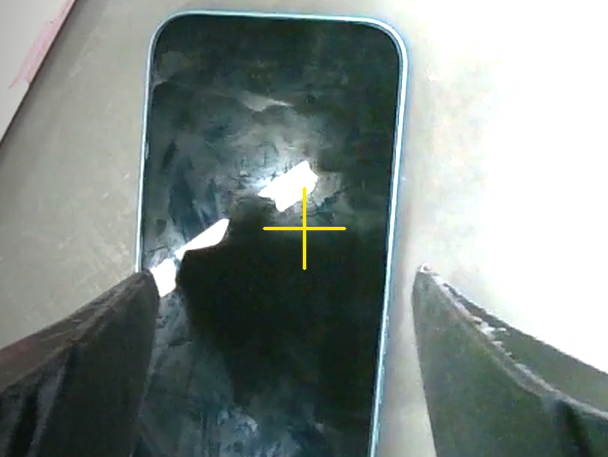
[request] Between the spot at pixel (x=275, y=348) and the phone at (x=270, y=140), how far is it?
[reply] roughly 57 millimeters
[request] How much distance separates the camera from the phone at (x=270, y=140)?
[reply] roughly 161 millimeters
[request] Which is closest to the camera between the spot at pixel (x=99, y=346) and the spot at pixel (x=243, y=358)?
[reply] the spot at pixel (x=99, y=346)
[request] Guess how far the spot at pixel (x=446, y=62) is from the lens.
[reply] roughly 158 millimeters
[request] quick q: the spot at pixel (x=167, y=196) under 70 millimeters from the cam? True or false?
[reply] false
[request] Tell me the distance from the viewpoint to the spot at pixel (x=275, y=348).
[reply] roughly 165 millimeters
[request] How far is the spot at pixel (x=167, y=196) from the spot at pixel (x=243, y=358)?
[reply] roughly 50 millimeters
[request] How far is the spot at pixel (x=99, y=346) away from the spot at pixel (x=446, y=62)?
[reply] roughly 113 millimeters
